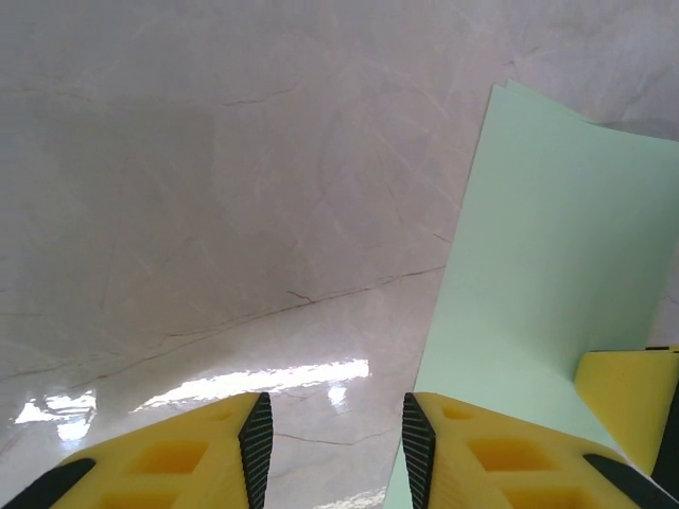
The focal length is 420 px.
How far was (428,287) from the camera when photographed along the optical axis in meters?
0.13

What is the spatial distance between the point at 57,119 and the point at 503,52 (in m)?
0.12

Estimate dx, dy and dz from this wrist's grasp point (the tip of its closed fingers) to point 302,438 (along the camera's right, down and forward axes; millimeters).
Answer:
(-10, 19, 31)

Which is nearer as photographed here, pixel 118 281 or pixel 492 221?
pixel 118 281

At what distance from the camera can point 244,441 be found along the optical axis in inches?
2.74

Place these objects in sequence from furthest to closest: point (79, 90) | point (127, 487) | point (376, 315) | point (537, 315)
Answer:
point (537, 315)
point (376, 315)
point (79, 90)
point (127, 487)

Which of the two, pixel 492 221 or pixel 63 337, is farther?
pixel 492 221

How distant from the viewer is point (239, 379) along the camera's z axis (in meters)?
0.11

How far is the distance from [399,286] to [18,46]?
0.10 meters

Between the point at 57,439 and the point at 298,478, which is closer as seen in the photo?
the point at 57,439

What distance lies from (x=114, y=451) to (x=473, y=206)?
0.11 meters

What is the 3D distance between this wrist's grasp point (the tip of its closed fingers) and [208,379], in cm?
3.7

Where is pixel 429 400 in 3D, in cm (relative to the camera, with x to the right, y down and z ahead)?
(1.9, 2.9, 8.3)

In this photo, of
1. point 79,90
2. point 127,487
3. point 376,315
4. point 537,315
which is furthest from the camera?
point 537,315

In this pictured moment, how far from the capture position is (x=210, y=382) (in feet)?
0.36

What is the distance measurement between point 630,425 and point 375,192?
0.10 m

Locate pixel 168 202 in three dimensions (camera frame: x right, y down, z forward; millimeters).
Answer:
(-38, -12, 95)

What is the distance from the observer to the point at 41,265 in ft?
0.29

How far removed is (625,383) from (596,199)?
0.07m

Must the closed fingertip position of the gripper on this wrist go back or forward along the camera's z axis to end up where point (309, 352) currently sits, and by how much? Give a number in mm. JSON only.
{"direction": "forward", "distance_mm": 25}

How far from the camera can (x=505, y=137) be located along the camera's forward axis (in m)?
0.13

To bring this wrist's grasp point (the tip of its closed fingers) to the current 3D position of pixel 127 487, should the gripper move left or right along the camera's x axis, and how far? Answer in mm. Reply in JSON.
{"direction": "left", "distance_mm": 29}

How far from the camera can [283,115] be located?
10.1 centimetres

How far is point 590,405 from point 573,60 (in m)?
0.12

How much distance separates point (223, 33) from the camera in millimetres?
91

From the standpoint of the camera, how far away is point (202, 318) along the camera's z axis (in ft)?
0.34

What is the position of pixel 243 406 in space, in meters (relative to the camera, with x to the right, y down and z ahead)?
(-0.017, 0.029, 0.080)
